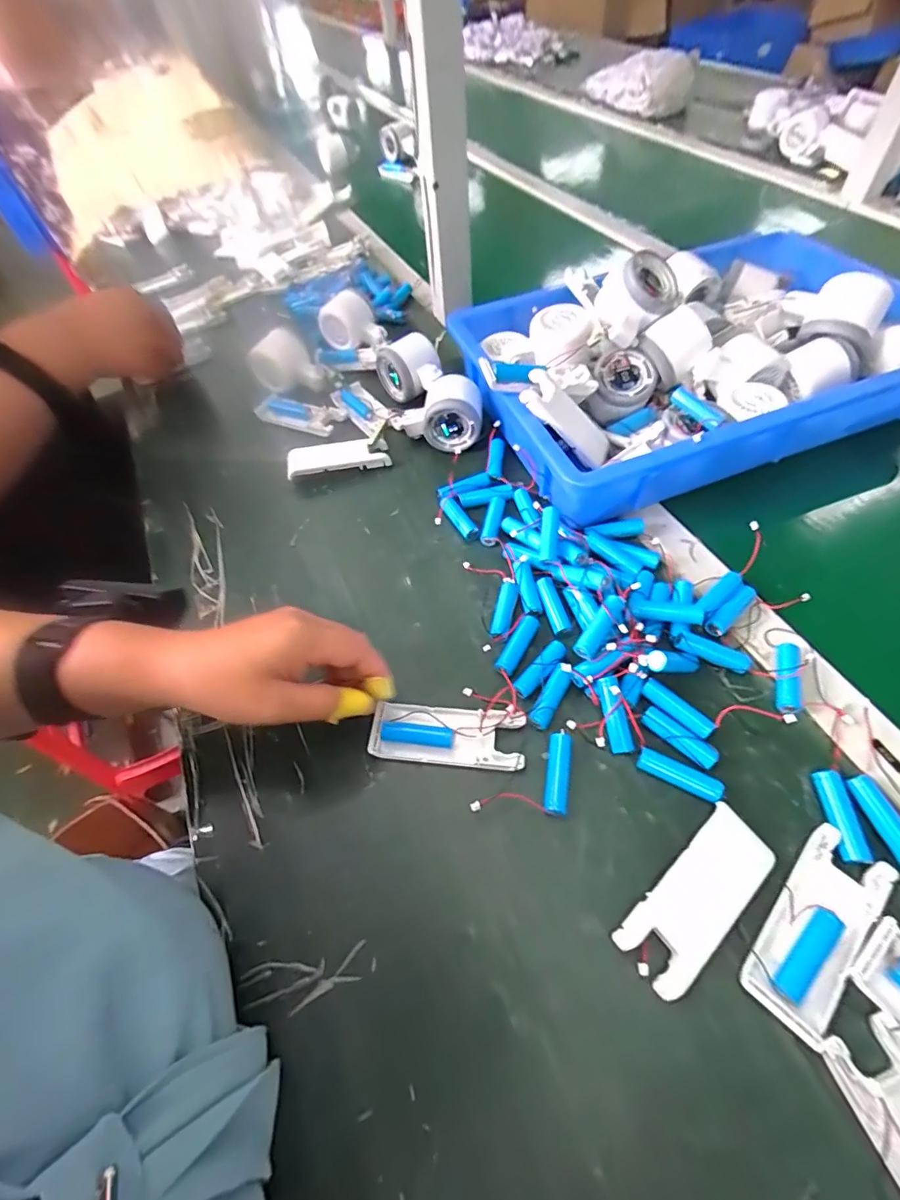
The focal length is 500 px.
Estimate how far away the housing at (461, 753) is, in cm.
34.7
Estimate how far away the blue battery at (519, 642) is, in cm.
38.2
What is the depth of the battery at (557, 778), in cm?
32.9
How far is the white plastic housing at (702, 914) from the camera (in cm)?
28.1
